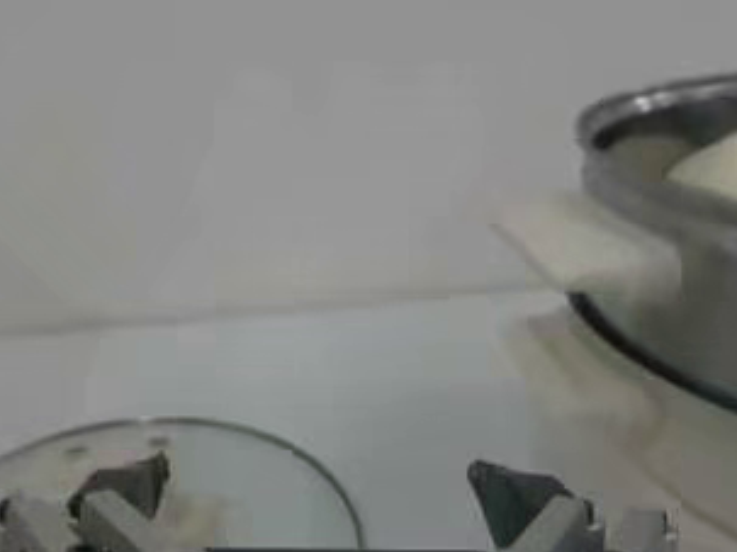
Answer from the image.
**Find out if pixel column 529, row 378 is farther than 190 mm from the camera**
yes

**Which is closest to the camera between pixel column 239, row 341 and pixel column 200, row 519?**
pixel column 200, row 519

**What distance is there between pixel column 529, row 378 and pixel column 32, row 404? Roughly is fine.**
396 mm

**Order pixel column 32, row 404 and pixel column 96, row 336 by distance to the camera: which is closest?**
pixel column 32, row 404

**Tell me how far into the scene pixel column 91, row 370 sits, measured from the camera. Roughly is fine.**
626 mm

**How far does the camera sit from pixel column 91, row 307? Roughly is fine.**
702 mm

